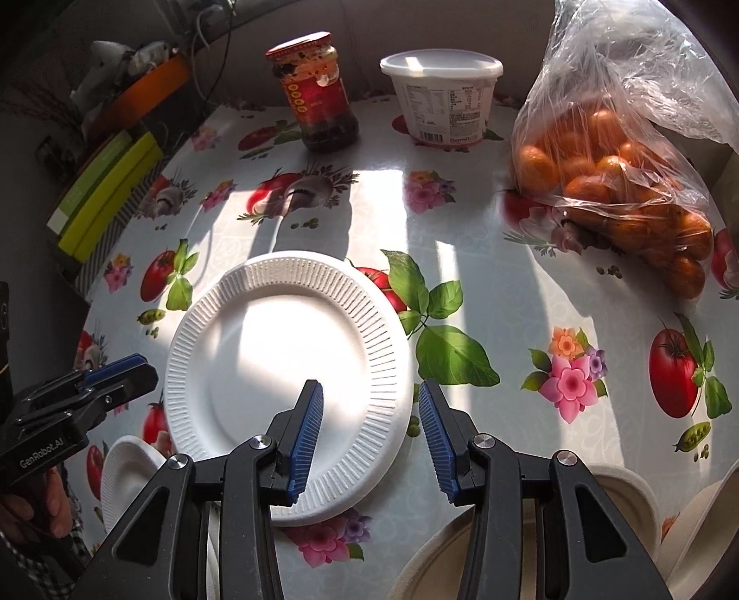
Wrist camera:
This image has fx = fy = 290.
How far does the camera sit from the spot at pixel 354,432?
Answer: approximately 0.145 m
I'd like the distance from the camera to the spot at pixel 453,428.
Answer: approximately 0.083 m
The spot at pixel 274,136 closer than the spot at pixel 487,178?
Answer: no
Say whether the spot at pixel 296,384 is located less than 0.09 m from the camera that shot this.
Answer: no
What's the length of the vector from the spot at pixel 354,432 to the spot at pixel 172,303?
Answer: approximately 0.217 m
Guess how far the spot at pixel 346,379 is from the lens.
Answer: approximately 0.161 m
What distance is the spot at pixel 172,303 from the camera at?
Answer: approximately 0.232 m
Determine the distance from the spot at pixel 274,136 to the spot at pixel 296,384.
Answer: approximately 0.358 m
